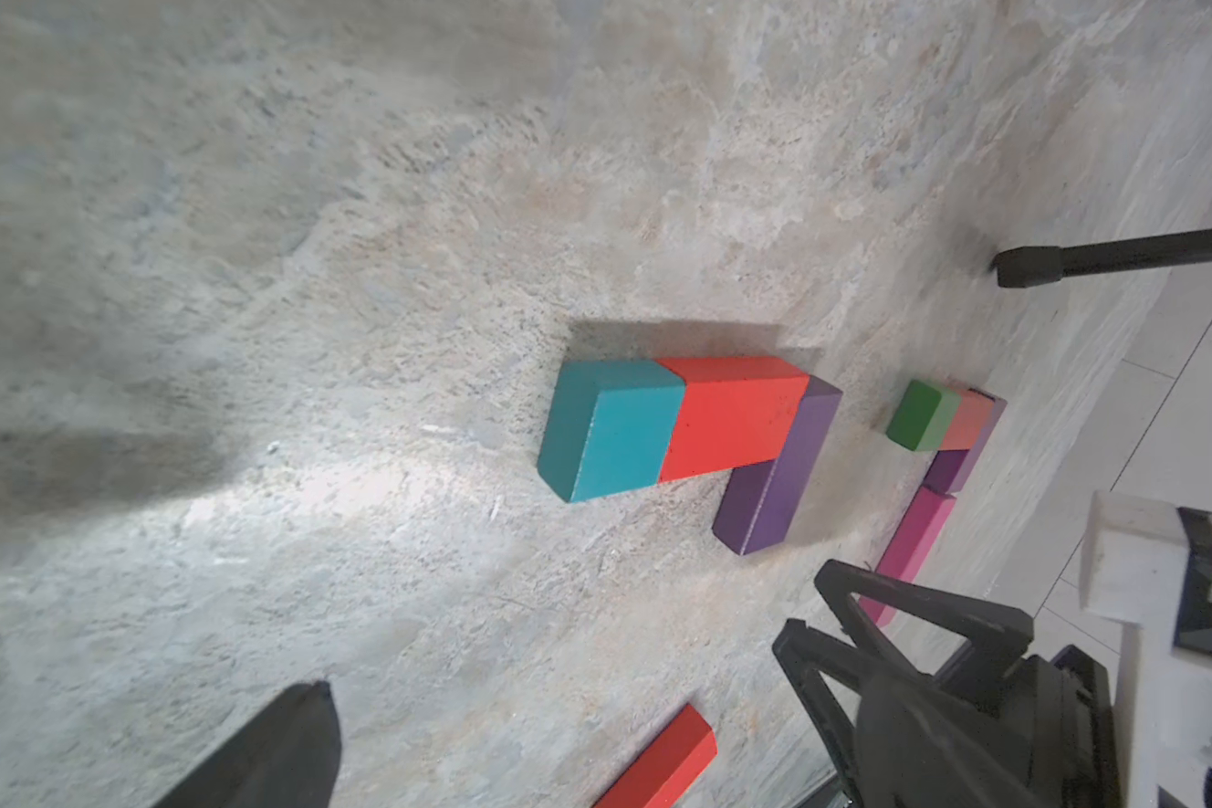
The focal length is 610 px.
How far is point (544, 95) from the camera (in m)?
0.12
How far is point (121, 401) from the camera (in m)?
0.09
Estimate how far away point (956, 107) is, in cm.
21.3
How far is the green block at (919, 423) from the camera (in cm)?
27.4
